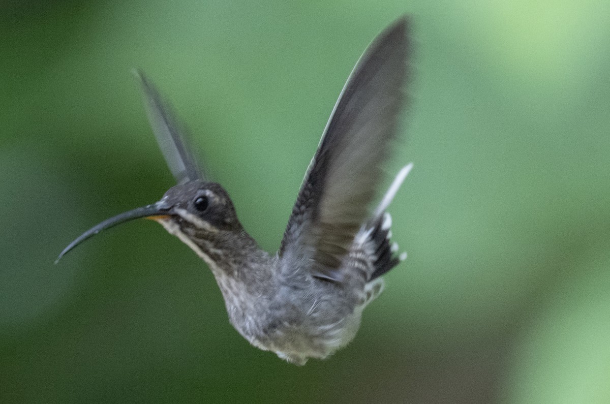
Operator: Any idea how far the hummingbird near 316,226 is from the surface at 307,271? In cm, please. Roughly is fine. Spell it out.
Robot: two centimetres
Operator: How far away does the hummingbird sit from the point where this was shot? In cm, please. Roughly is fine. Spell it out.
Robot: twenty-six centimetres
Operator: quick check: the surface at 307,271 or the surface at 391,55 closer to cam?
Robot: the surface at 391,55
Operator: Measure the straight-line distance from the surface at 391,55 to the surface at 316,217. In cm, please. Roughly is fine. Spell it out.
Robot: five centimetres
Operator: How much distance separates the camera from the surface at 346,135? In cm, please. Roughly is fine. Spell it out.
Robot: twenty-four centimetres
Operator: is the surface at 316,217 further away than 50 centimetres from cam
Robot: no
